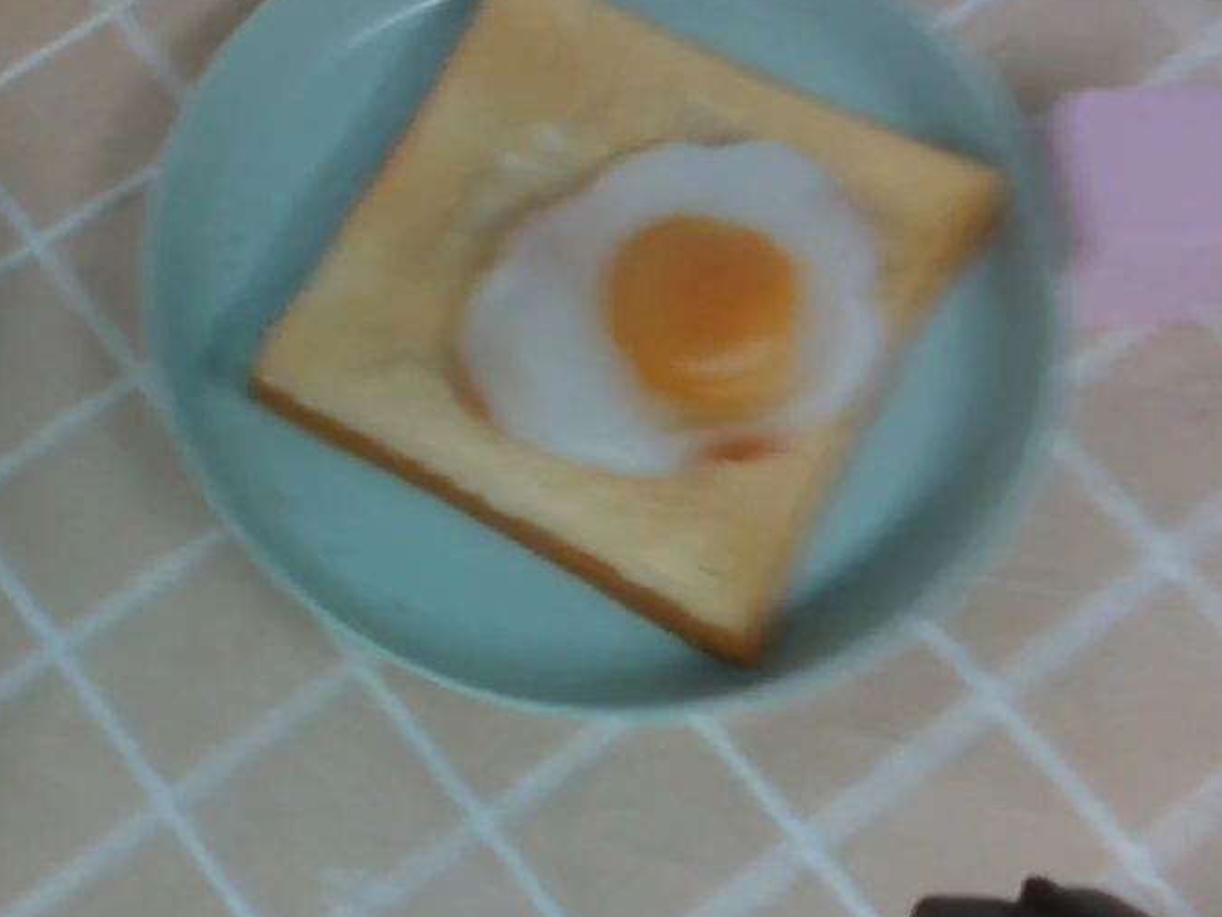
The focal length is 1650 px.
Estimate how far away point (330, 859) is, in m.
0.32
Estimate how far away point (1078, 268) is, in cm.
32.9
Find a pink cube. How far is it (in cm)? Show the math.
Position in the image: (1155, 151)
Opposite edges: (1145, 89), (1177, 321)
Size in pixels = √((1177 - 1145)² + (321 - 89)²) = 234 px
Actual size ≈ 4.8 cm
Depth = focal length · actual size / size in pixels = 1650 · 4.8 / 234 = 33.8 cm
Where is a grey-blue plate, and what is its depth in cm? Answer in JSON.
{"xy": [326, 68], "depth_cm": 37.4}
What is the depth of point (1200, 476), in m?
0.34
